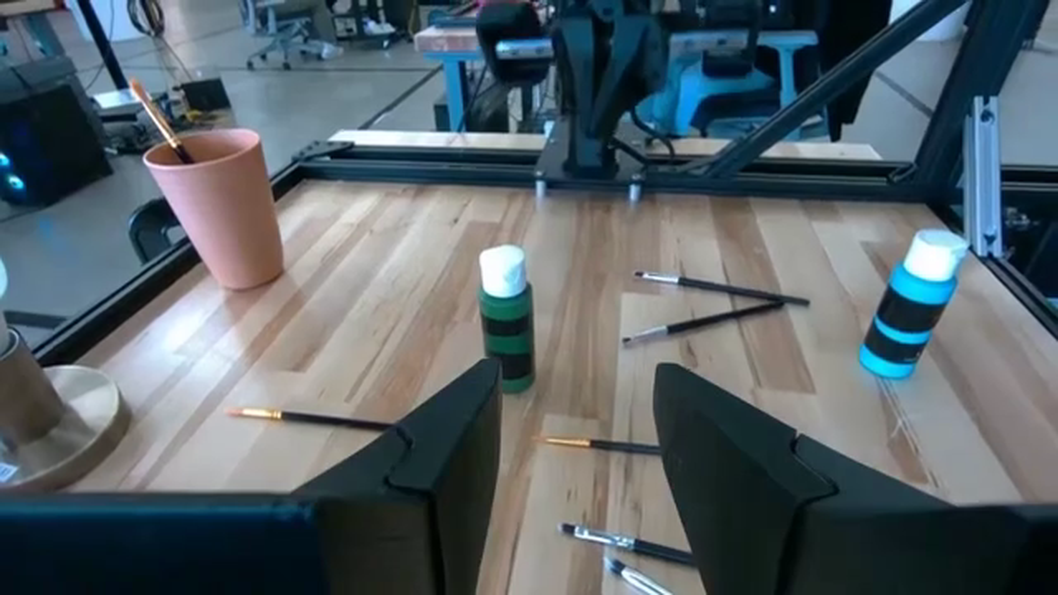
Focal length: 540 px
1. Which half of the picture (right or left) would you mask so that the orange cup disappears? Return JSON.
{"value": "left"}
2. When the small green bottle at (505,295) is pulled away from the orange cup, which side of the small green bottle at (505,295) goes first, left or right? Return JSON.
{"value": "right"}
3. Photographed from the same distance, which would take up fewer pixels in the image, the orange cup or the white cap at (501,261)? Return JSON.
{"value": "the white cap"}
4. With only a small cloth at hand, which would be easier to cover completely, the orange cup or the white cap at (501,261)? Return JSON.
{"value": "the white cap"}
